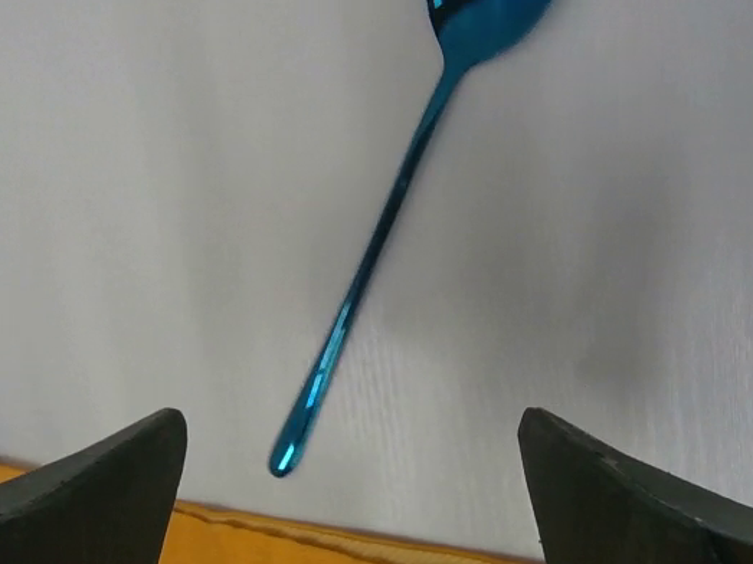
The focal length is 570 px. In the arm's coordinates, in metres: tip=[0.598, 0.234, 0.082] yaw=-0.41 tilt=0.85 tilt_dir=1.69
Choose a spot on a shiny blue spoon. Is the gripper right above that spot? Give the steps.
Shiny blue spoon: at (475, 23)
Spot straight below the gripper: (417, 384)
Error right in the image ≈ 0.019 m
Error up in the image ≈ 0.105 m
Image right, in the arm's axes = (cos(yaw), sin(yaw)) = (cos(-0.41), sin(-0.41)) = (0.917, -0.399)
Image up, in the arm's axes = (-sin(yaw), cos(yaw)) = (0.399, 0.917)
Move = error right × image right + error up × image up = 0.019 × (0.917, -0.399) + 0.105 × (0.399, 0.917) = (0.059, 0.089) m
Target = tip + move = (0.598, 0.234) + (0.059, 0.089) = (0.657, 0.323) m
Length of the move = √(0.059² + 0.089²) = 0.107 m
Lined up (within 0.02 m)? 0.107 ≥ 0.02, so no
